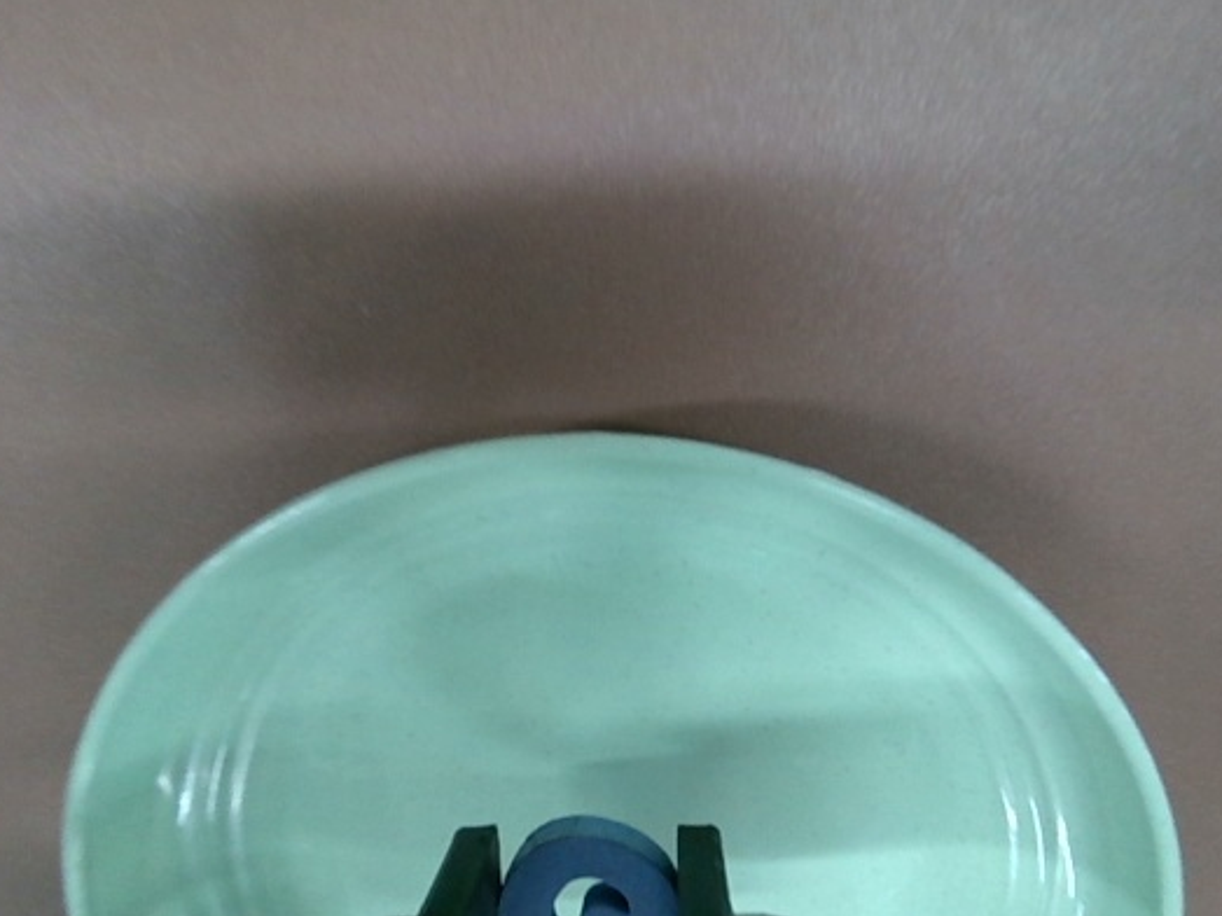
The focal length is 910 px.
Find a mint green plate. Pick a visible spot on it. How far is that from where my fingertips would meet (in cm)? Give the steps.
Where the fingertips would meet: pixel (585, 875), depth: about 16.4 cm
Mint green plate: pixel (657, 634), depth: about 15.9 cm
Ahead = object depth - fingertip depth = 15.9 - 16.4 = -0.5 cm
Right of the fingertips: about 1.3 cm
Down from the fingertips: about -4.4 cm
Total distance = sqrt(ahead^2 + right^2 + down^2) = sqrt((-0.5)^2 + 1.3^2 + (-4.4)^2) = 4.6 cm
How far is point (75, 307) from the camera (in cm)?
15.2
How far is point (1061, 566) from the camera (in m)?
0.16
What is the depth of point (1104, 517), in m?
0.15
